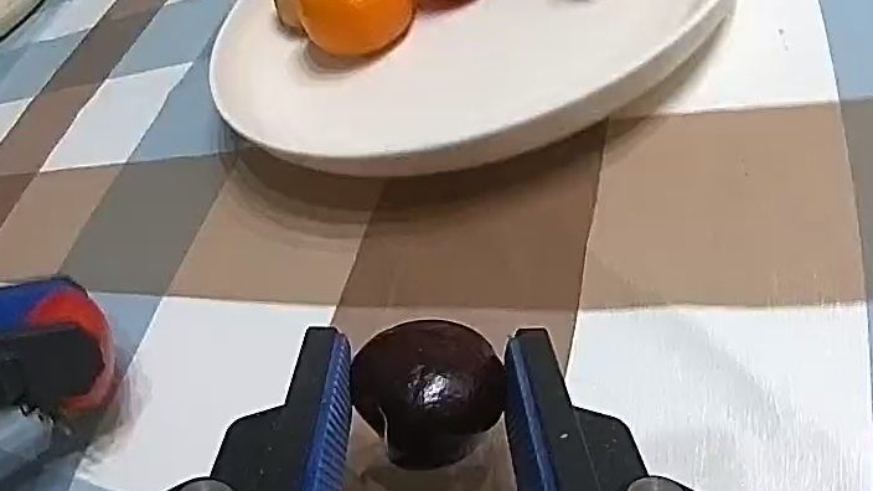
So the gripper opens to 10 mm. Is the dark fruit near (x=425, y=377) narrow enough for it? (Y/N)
N
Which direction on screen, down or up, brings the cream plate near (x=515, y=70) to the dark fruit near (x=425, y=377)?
Down
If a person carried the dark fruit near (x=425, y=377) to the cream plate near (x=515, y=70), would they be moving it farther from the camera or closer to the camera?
Farther
